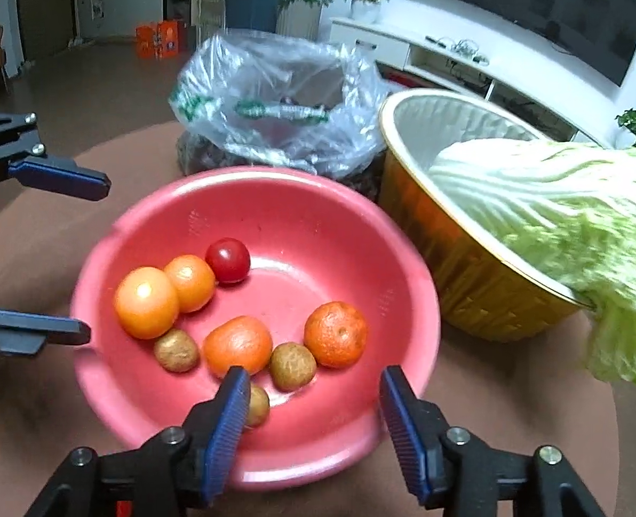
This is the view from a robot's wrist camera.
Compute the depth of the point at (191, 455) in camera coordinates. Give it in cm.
6.7 cm
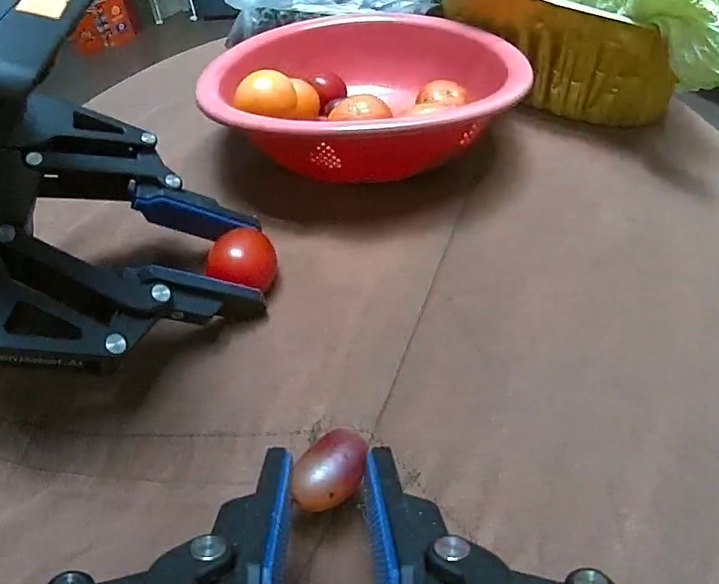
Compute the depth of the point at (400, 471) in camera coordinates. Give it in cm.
14.9 cm
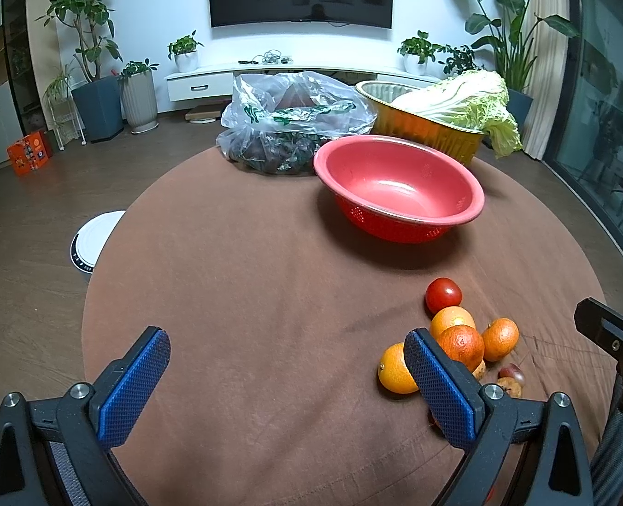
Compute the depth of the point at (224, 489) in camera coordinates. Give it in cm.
12.2 cm
